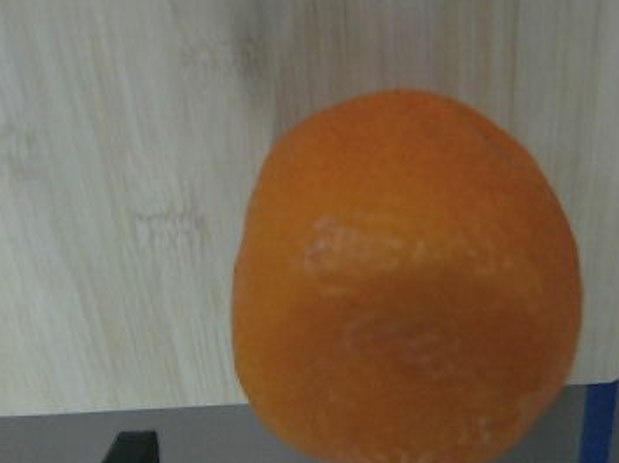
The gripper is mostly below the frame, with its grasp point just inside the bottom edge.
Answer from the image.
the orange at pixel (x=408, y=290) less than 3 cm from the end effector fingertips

no

